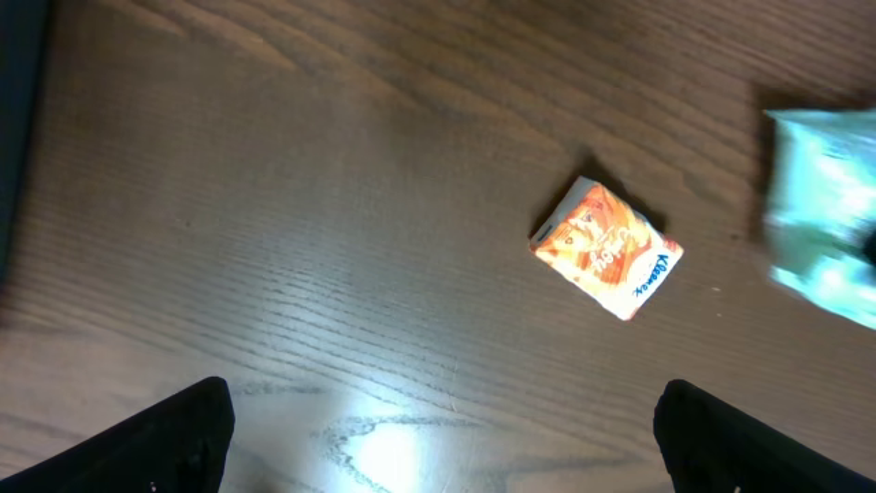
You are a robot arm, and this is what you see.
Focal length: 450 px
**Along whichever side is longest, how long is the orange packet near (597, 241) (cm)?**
about 7.3cm

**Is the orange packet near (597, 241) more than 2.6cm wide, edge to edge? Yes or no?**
yes

